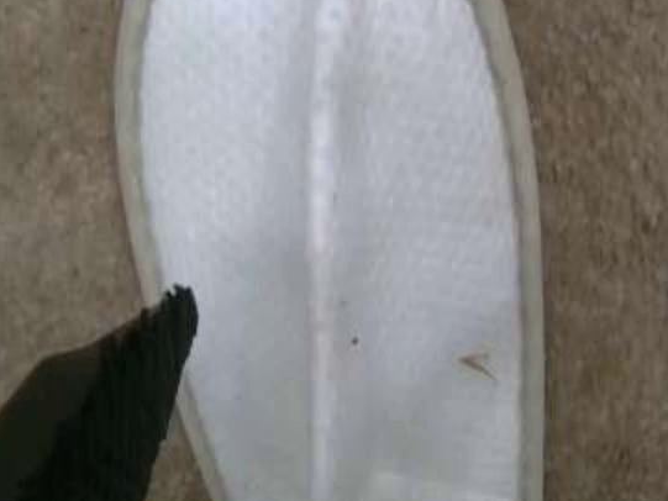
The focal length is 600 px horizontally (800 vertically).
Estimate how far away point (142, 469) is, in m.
0.099
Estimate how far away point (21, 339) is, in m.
0.192
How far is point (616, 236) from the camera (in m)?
0.164
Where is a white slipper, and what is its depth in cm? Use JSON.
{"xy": [325, 140], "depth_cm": 12.2}
